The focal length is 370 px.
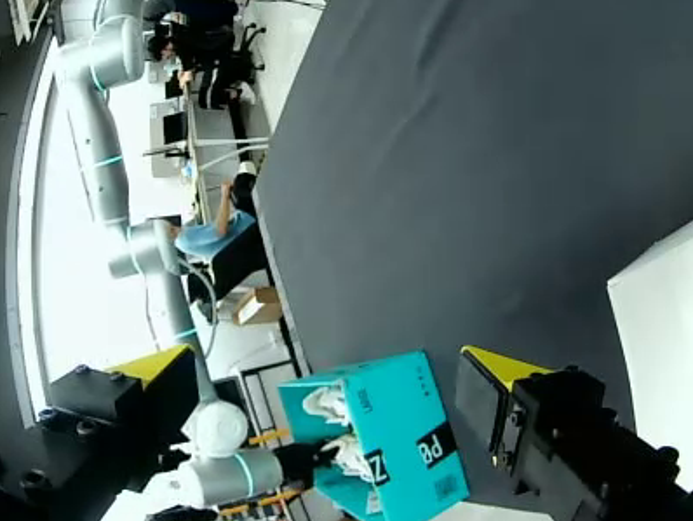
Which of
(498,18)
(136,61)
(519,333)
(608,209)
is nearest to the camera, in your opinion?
(608,209)

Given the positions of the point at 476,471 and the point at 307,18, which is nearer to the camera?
the point at 476,471

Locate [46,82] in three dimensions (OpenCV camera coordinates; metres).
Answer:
(-3.417, -1.897, 2.756)

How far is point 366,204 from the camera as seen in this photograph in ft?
2.149

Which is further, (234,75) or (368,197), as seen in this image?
(234,75)

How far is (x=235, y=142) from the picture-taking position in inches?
133.09

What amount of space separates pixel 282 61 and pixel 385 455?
9.910 ft

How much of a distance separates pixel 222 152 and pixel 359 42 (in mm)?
3325

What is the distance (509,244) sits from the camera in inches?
15.85

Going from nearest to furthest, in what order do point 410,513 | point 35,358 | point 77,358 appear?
point 410,513
point 35,358
point 77,358

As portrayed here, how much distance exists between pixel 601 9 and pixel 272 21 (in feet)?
10.990

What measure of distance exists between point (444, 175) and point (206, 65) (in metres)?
3.447

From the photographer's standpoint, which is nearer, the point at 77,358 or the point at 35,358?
the point at 35,358

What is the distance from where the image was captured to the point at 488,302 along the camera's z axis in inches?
17.61

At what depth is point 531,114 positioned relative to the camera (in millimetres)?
334

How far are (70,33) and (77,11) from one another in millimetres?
355

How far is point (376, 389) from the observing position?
20.68 inches

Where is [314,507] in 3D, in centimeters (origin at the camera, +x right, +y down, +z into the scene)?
(-27.3, 244.3, 300.7)

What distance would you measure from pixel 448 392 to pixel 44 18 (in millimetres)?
5734

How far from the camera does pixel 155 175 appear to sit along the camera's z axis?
3.354m

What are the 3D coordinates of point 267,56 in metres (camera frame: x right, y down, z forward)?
(-0.737, -1.898, 3.013)

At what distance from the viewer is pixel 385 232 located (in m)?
0.621

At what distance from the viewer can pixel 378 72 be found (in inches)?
21.39
